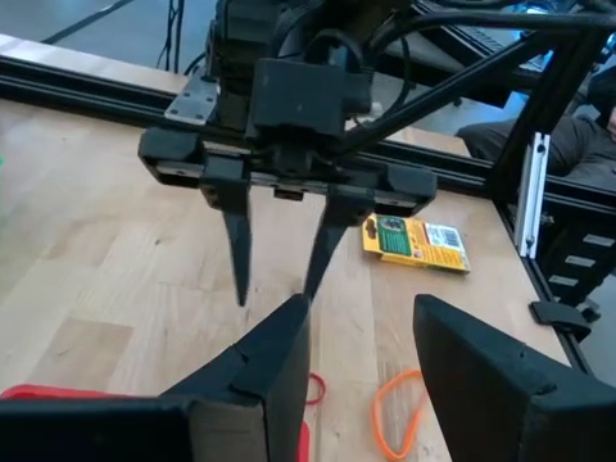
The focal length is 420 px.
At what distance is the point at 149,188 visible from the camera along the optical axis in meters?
0.43

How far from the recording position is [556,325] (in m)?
0.39

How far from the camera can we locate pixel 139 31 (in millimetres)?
2985

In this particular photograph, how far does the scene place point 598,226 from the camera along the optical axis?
0.56 m

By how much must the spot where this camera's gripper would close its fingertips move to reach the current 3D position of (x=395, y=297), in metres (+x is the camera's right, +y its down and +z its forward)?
(0.067, 0.041, 0.272)

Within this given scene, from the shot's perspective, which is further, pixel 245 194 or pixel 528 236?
pixel 528 236

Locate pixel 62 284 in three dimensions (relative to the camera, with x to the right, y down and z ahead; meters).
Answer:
(-0.188, 0.041, 0.324)

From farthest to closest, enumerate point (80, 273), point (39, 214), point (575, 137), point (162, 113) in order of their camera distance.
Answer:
1. point (575, 137)
2. point (162, 113)
3. point (39, 214)
4. point (80, 273)

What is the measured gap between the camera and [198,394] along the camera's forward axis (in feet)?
0.19

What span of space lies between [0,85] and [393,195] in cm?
49.9

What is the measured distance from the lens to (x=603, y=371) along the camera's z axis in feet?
4.69

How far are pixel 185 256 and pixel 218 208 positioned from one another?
0.451 feet

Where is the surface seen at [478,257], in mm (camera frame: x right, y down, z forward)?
(189, 29, 452)

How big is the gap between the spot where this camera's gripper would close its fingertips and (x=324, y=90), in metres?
0.13

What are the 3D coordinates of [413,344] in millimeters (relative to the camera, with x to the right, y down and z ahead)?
(89, 95, 342)

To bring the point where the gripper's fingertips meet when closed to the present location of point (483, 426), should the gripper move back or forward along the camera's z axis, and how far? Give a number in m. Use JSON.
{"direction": "back", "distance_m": 0.040}

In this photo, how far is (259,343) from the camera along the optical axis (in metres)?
0.08

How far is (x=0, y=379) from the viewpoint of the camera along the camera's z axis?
0.26 meters

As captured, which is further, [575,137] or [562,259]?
[575,137]

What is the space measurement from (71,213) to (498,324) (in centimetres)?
40.5

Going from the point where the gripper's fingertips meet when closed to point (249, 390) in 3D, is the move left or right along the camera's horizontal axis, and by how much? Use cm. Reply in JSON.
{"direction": "left", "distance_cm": 2.3}

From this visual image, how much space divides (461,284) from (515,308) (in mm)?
56

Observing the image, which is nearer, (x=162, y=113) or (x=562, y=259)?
(x=162, y=113)

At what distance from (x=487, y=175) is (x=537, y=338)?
0.849 ft

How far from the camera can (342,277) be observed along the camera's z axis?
1.269ft

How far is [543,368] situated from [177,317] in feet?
0.96

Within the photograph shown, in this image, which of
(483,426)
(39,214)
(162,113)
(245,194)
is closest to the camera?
(483,426)
